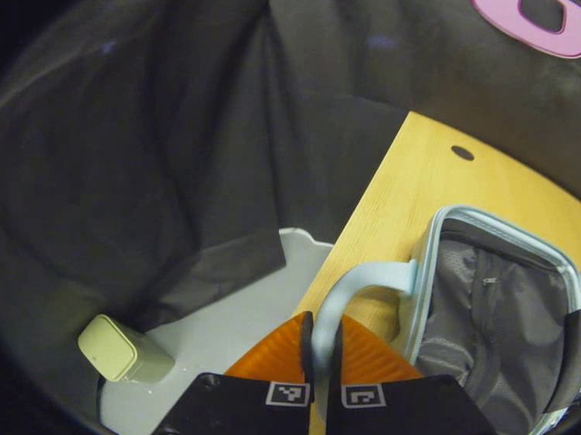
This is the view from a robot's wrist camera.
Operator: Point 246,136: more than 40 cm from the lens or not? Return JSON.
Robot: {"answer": true}
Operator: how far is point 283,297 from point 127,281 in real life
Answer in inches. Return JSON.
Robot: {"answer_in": 20.7}
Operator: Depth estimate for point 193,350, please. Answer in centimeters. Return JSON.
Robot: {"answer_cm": 68.7}
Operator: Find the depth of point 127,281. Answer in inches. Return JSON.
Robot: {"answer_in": 19.9}
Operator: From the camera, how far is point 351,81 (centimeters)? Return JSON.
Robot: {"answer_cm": 50.5}
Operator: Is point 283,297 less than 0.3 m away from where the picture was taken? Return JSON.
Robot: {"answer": false}
